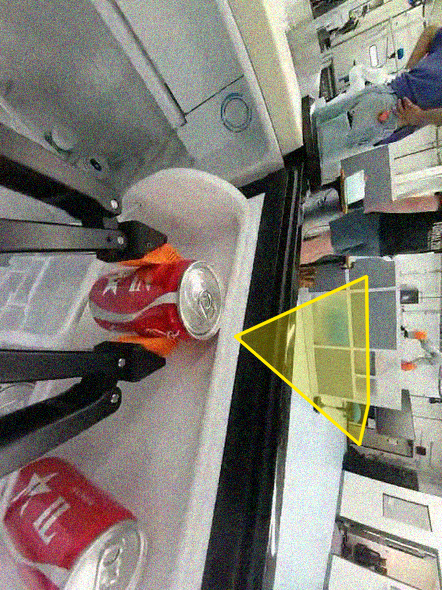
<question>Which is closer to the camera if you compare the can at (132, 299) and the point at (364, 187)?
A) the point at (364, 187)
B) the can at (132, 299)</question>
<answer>B</answer>
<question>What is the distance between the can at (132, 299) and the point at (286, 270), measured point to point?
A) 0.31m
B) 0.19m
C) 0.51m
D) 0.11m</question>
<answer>D</answer>
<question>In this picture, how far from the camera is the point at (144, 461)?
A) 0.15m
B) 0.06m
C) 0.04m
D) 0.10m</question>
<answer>A</answer>
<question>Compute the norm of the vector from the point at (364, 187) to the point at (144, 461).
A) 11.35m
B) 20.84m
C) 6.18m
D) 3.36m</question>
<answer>D</answer>
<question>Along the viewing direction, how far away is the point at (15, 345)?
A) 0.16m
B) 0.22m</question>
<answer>B</answer>
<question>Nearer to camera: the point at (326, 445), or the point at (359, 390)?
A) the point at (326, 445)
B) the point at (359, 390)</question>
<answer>B</answer>
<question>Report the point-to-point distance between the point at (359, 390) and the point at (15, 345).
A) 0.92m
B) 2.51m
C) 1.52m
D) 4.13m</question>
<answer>D</answer>
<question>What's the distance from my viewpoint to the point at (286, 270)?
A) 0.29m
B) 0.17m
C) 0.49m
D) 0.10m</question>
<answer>B</answer>
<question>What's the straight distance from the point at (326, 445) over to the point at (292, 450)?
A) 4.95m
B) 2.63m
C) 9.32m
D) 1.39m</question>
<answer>B</answer>
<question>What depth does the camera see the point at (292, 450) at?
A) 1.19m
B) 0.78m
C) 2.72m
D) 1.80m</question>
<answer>C</answer>
